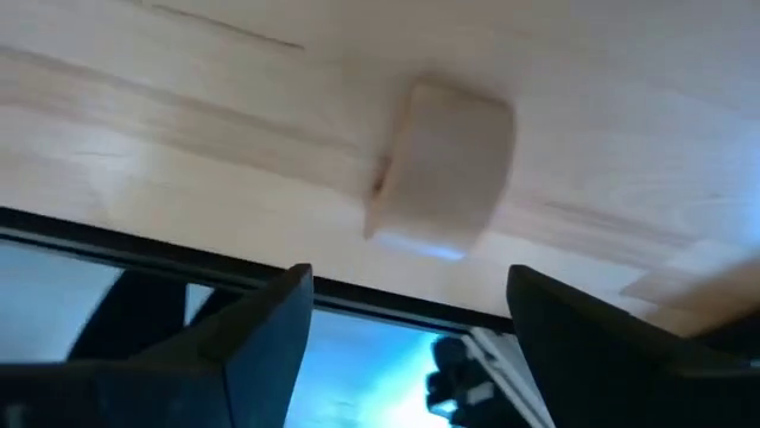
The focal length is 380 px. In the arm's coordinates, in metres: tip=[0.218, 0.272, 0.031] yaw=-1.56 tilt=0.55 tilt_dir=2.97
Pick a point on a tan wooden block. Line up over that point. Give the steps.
Tan wooden block: pixel (442, 167)
Spot straight below the gripper: (419, 222)
Gap right in the image ≈ 0.005 m
Gap up in the image ≈ 0.015 m
Image right, in the arm's axes = (cos(yaw), sin(yaw)) = (cos(-1.56), sin(-1.56)) = (0.011, -1.000)
Image up, in the arm's axes = (-sin(yaw), cos(yaw)) = (1.000, 0.011)
Move = gap right × image right + gap up × image up = 0.005 × (0.011, -1.000) + 0.015 × (1.000, 0.011) = (0.015, -0.005) m
Target = tip + move = (0.218, 0.272) + (0.015, -0.005) = (0.233, 0.267) m
Distance to move = √(0.015² + (-0.005)²) = 0.016 m
Lined up to begin with (within 0.02 m)? 0.016 < 0.02, so yes
